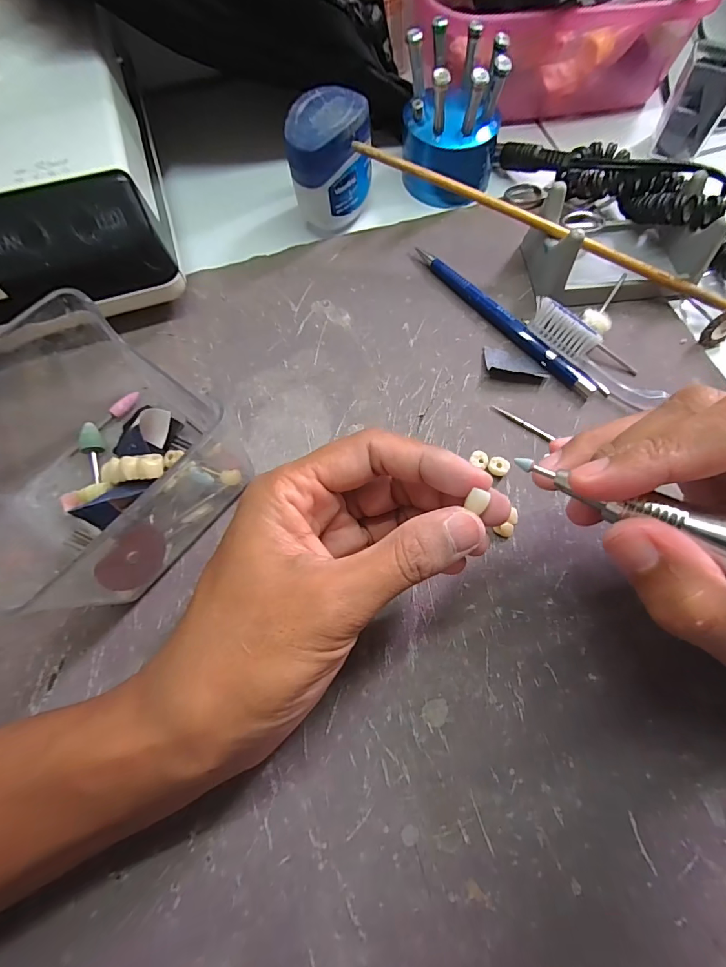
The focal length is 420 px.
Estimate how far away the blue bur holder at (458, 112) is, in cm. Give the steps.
Opposite edges: (446, 18), (440, 208)
Real size across the line of sight ≈ 11.5 cm
Apparent size = sqrt((446 - 440)^2 + (208 - 18)^2) = 190 px
Depth = focal length * real size / apparent size = 420 * 11.5 / 190 = 25.4 cm
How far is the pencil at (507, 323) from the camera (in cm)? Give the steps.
Opposite edges: (416, 249), (592, 395)
Real size across the line of sight ≈ 13.1 cm
Apparent size = sqrt((592 - 416)^2 + (395 - 249)^2) = 229 px
Depth = focal length * real size / apparent size = 420 * 13.1 / 229 = 24.0 cm
